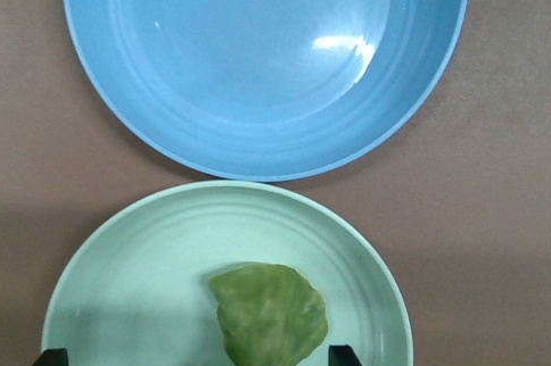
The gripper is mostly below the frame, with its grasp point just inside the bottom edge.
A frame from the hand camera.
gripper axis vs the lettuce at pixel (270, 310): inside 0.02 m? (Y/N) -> N
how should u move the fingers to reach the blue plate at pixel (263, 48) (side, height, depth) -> Move the gripper 0.030 m to the right, 0.128 m up and 0.088 m forward.
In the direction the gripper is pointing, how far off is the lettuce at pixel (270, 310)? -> Something like 0.052 m.
